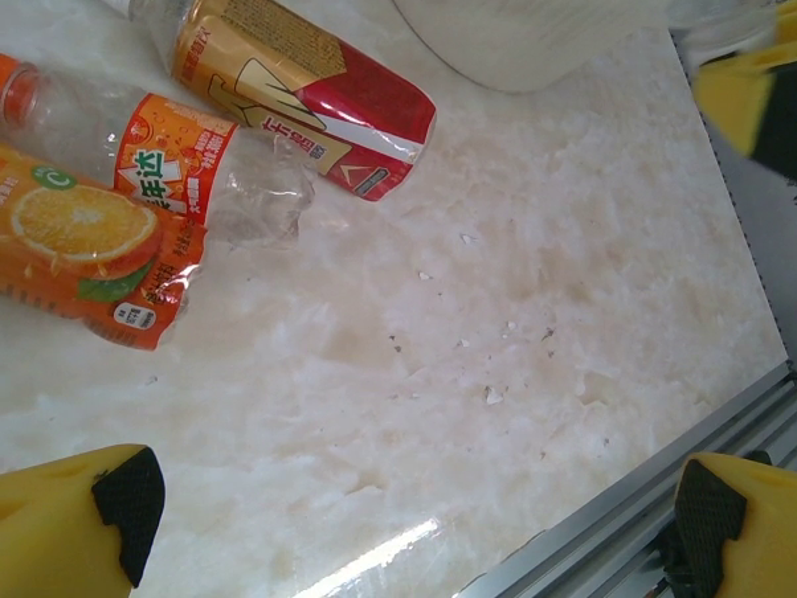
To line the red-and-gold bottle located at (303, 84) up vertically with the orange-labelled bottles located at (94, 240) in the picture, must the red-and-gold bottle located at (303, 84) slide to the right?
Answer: no
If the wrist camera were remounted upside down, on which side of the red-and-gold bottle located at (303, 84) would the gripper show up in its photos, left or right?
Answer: left
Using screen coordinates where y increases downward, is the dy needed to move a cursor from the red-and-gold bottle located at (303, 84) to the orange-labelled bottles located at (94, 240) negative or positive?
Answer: positive
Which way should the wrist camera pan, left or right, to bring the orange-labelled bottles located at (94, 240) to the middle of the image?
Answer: left
